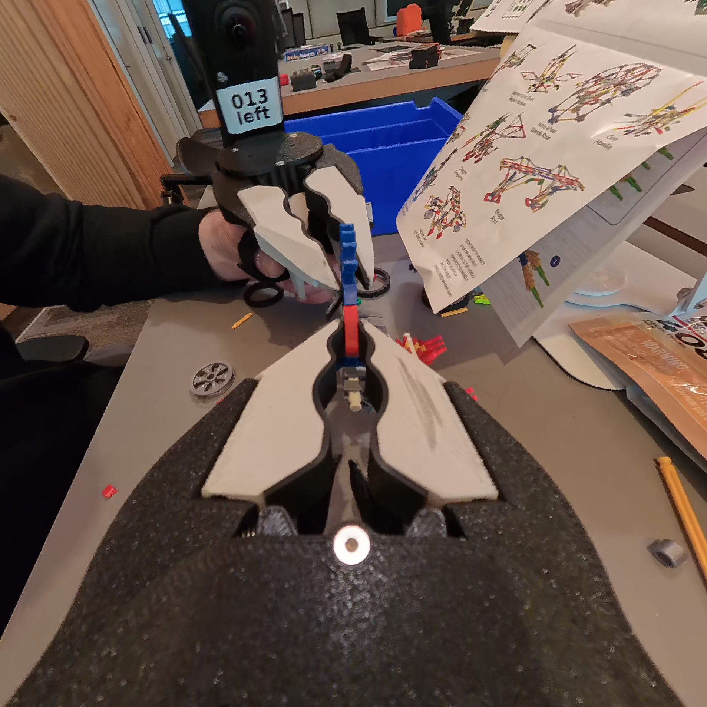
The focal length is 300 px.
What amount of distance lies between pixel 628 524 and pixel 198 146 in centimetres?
65.3

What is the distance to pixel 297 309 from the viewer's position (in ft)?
1.053

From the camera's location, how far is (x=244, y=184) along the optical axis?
7.52 inches

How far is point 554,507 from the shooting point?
0.061 meters

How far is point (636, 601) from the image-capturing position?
0.460ft

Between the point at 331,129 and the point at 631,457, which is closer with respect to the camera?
the point at 631,457

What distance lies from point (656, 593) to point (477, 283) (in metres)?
0.171

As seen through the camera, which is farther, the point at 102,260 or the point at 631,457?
the point at 102,260

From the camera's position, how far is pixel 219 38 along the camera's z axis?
162 millimetres

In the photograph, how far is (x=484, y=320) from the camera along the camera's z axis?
275 millimetres

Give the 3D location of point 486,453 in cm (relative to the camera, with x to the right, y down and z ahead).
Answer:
(3.2, 2.4, 7.2)

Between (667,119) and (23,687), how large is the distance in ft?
0.778

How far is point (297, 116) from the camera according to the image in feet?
2.274

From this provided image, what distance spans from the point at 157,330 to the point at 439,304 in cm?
30.2

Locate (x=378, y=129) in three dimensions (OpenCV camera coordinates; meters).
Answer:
(0.039, -0.349, 0.468)

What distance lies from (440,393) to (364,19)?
449.6 cm

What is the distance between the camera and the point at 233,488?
2.53 inches

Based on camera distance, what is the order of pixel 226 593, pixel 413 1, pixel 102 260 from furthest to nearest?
pixel 413 1 → pixel 102 260 → pixel 226 593

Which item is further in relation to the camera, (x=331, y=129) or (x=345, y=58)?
(x=345, y=58)

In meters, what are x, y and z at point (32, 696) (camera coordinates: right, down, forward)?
(-0.042, 0.045, 0.039)

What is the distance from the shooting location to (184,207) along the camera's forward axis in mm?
331

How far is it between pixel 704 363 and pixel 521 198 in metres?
0.180

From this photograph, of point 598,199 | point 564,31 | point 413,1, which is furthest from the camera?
point 413,1
